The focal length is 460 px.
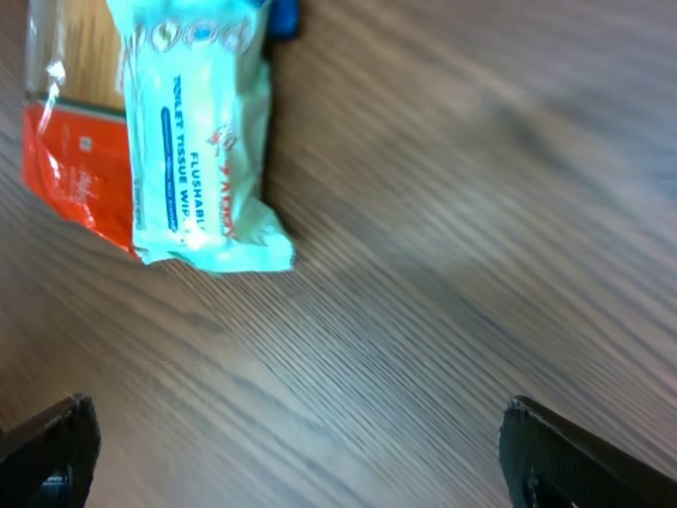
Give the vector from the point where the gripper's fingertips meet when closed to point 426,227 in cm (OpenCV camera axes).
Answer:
(4.4, -4.5, 9.6)

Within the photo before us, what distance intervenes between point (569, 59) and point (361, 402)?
15.9cm

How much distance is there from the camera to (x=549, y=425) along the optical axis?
82 millimetres

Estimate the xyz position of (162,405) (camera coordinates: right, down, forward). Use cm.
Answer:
(-10.2, 8.8, 25.6)

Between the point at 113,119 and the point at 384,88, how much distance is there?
4.76 inches

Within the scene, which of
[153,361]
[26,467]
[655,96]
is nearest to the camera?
[26,467]

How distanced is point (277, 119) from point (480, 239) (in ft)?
0.338

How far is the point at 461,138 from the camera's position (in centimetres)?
18.1

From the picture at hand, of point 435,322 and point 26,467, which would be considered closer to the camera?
point 26,467

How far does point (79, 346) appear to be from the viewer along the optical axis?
0.908 ft

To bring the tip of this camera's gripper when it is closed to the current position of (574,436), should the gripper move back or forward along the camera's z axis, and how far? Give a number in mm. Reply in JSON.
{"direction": "back", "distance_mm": 17}

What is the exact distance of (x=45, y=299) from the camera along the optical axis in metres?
0.284

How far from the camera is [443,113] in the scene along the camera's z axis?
182 mm

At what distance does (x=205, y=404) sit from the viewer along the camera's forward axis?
245mm

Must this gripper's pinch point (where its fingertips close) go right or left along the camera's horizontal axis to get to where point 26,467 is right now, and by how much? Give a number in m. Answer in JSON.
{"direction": "left", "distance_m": 0.040}

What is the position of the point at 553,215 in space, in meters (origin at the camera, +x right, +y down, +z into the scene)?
(0.078, -0.014, 0.173)

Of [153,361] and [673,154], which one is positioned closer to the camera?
[673,154]

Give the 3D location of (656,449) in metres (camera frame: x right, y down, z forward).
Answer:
(0.112, 0.069, 0.171)

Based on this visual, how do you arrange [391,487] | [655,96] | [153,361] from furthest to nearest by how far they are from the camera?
[153,361] > [391,487] > [655,96]

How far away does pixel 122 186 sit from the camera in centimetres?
20.4

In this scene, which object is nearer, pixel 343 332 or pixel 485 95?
pixel 485 95

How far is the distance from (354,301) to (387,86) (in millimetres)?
92

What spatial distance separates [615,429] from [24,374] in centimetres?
34.7

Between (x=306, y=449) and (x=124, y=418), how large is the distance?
12.4cm

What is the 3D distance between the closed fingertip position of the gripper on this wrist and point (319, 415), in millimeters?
132

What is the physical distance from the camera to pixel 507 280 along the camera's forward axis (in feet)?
0.597

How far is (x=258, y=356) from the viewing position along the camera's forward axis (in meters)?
0.228
